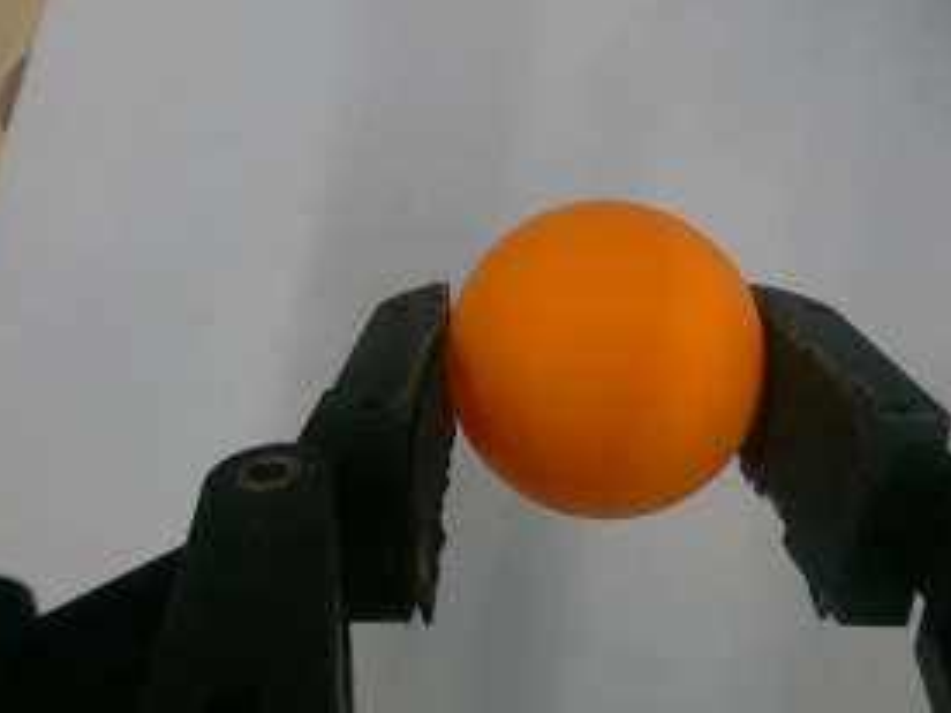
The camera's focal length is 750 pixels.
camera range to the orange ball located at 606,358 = 0.074m
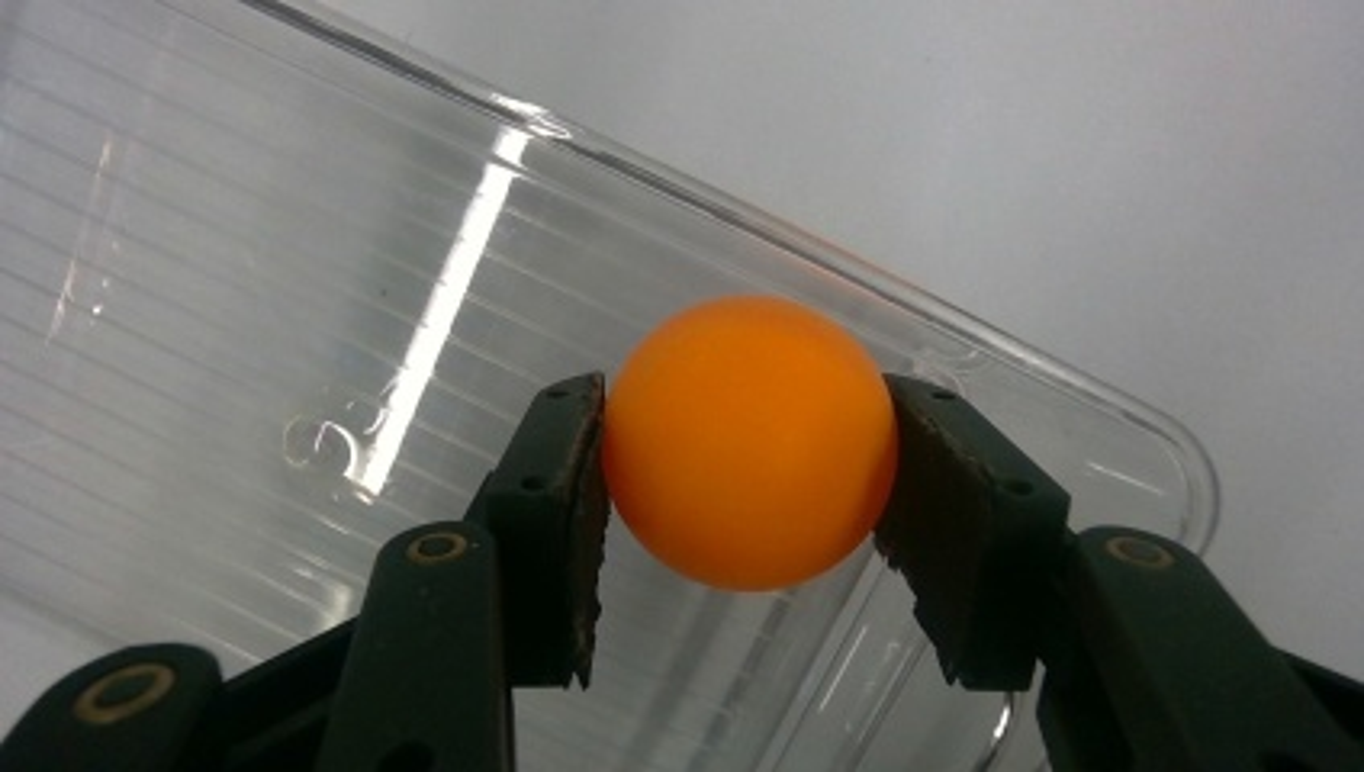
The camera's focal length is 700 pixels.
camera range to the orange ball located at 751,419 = 0.079m
